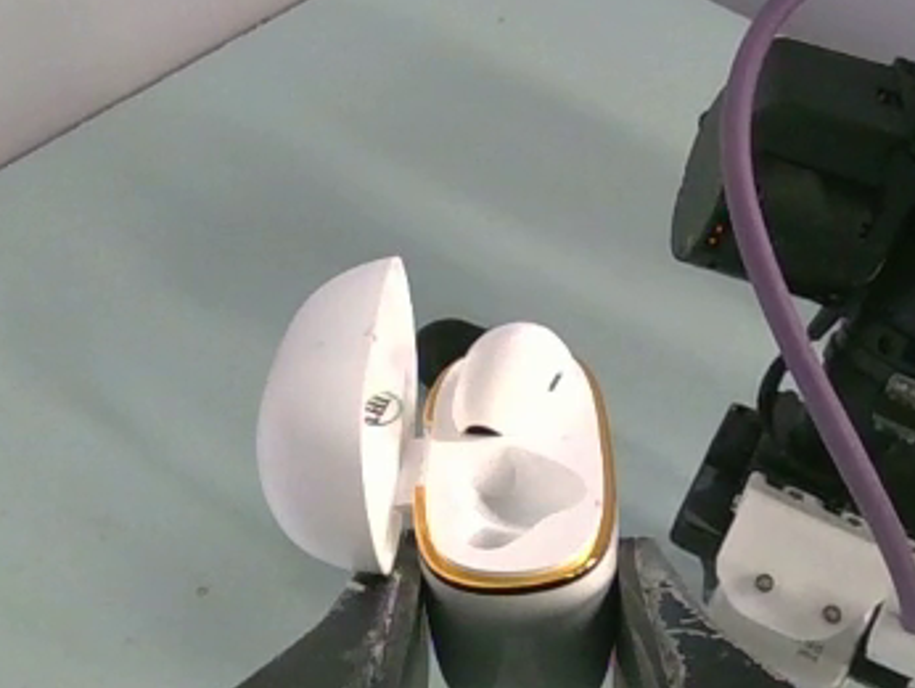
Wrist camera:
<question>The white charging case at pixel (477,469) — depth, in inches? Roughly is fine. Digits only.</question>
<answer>5</answer>
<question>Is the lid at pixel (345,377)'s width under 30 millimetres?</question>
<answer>Yes.</answer>
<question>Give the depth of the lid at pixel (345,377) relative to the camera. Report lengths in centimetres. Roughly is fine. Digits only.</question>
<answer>13</answer>
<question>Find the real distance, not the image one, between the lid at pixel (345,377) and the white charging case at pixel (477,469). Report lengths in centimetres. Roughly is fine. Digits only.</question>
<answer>2</answer>
